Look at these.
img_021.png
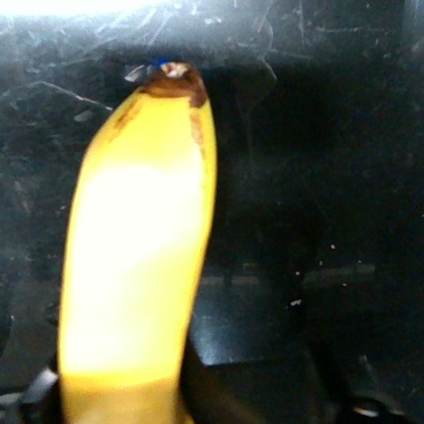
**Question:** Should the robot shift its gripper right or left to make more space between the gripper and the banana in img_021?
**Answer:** right

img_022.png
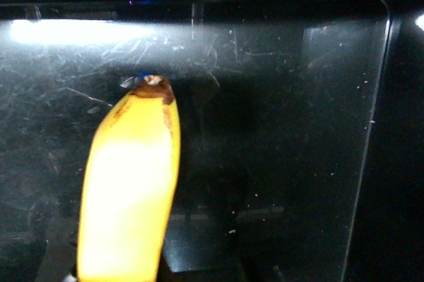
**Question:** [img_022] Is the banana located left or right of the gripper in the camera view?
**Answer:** left

